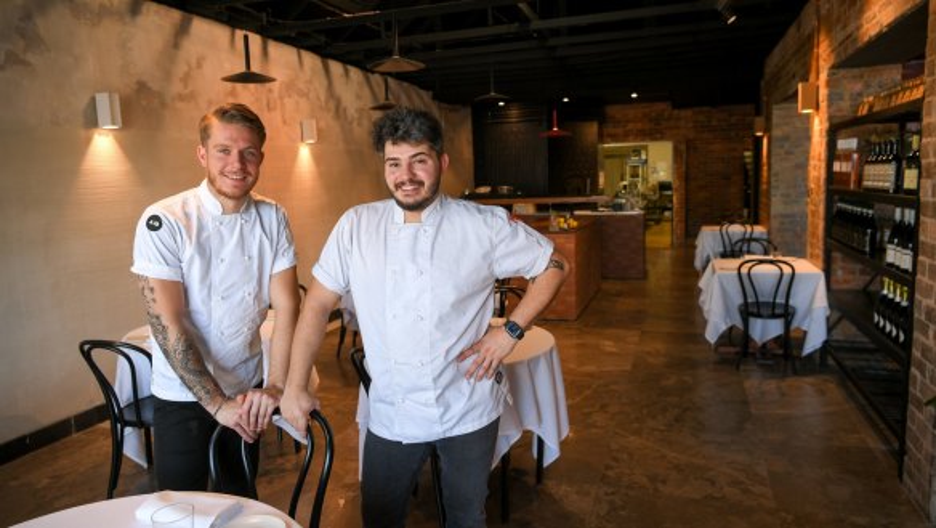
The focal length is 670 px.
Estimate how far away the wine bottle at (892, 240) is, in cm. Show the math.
Edge pixels: (896, 207), (894, 265)
Physical span: about 35.0 cm
Apparent span = sqrt((896 - 894)^2 + (265 - 207)^2) = 58 px
Depth = focal length * physical span / apparent span = 670 * 35.0 / 58 = 404.3 cm
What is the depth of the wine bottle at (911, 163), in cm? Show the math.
Edge pixels: (914, 133), (909, 193)
Physical span: about 32.2 cm
Apparent span = sqrt((914 - 909)^2 + (193 - 133)^2) = 60 px
Depth = focal length * physical span / apparent span = 670 * 32.2 / 60 = 359.6 cm
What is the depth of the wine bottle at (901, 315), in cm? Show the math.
Edge pixels: (900, 283), (900, 345)
Physical span: about 37.1 cm
Apparent span = 345 - 283 = 62 px
Depth = focal length * physical span / apparent span = 670 * 37.1 / 62 = 400.9 cm
